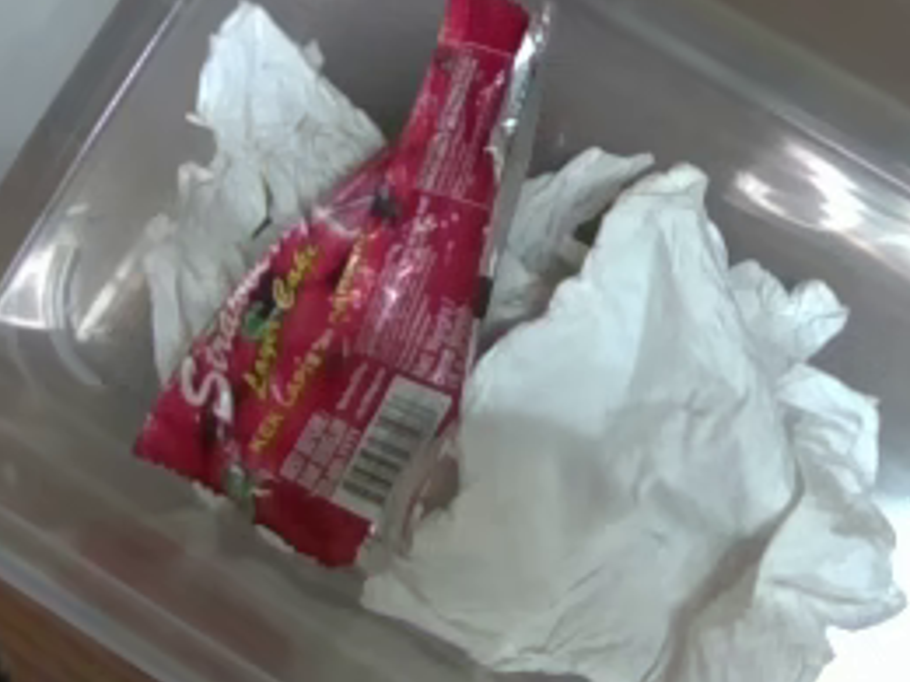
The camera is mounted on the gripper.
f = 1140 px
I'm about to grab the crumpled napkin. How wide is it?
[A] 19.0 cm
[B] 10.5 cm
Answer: B
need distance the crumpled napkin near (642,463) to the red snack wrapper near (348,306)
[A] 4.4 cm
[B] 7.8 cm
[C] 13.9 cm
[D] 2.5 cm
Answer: B
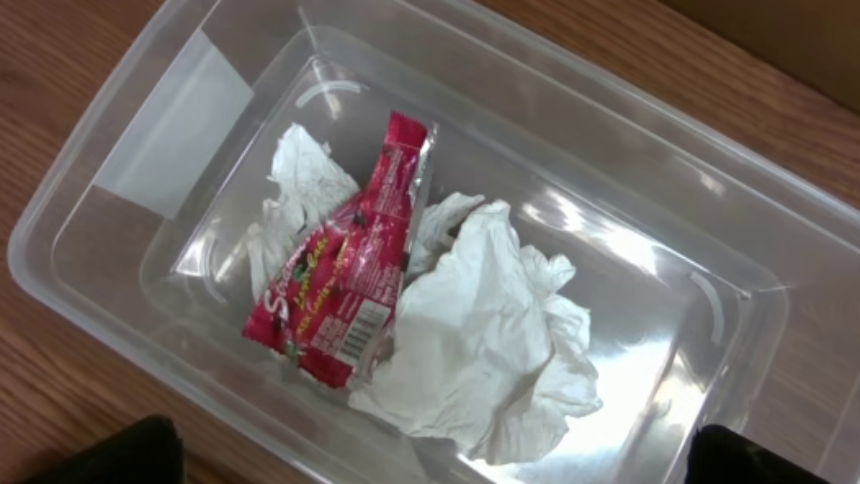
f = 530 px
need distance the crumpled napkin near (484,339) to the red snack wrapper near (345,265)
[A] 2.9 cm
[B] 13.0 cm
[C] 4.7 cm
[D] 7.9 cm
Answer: D
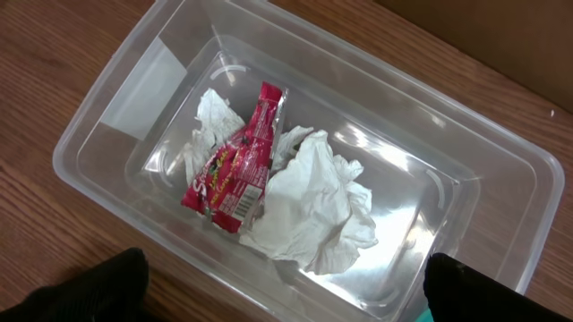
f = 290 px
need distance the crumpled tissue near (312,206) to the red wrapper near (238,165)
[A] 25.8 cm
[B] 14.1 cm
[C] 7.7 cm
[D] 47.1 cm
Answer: C
